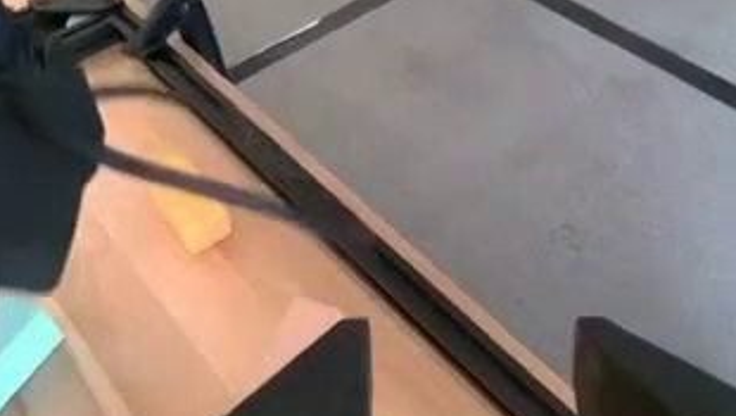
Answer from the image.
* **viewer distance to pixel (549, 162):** 167.9 centimetres
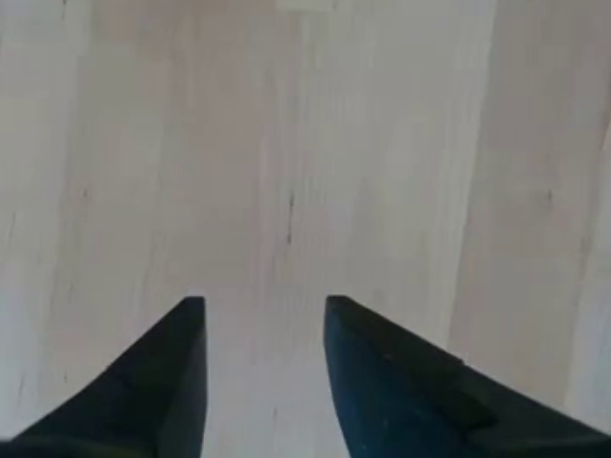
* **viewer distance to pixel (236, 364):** 25.5 centimetres
